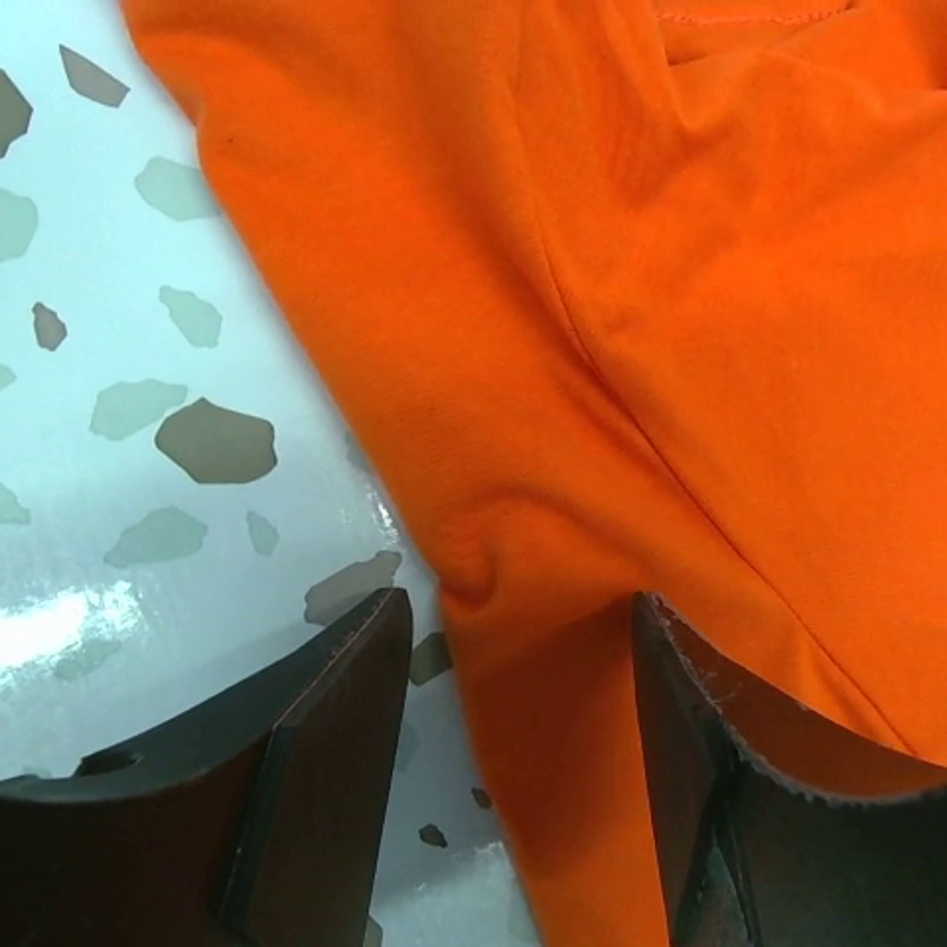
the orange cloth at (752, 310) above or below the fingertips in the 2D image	above
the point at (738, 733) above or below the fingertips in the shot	below
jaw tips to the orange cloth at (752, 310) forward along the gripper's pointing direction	6.0 centimeters
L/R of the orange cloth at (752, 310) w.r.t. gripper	right
